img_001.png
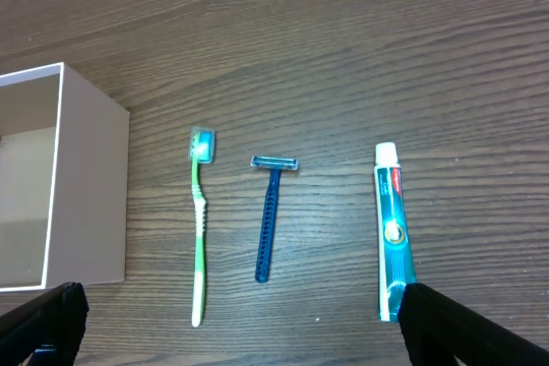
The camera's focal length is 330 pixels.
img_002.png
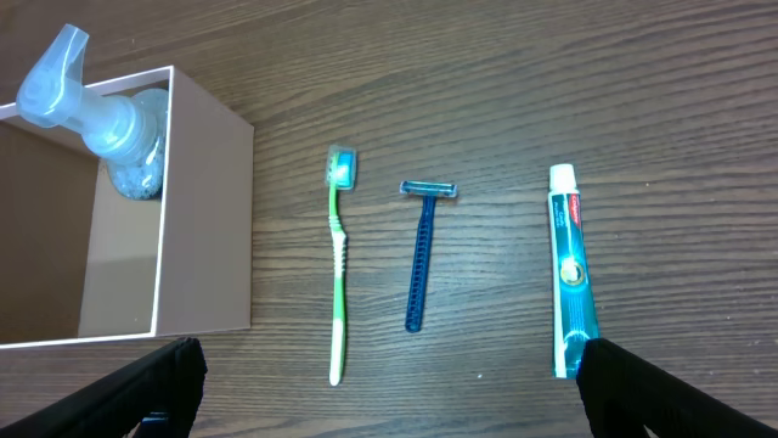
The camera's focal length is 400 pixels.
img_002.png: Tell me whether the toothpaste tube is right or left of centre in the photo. right
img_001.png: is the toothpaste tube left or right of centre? right
